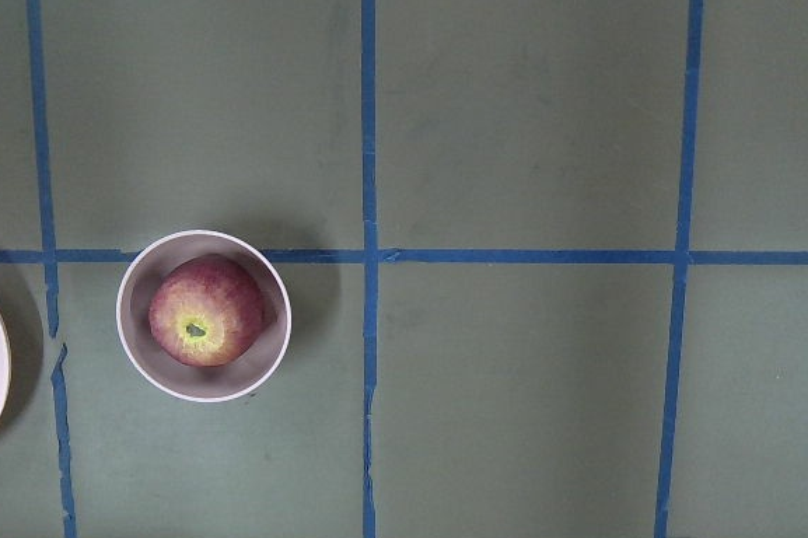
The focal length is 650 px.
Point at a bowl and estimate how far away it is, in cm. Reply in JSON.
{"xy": [196, 384], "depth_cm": 47.5}
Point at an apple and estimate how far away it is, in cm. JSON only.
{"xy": [205, 311], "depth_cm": 44.3}
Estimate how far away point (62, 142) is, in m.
0.483
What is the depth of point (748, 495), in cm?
53.0
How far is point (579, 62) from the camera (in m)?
0.474
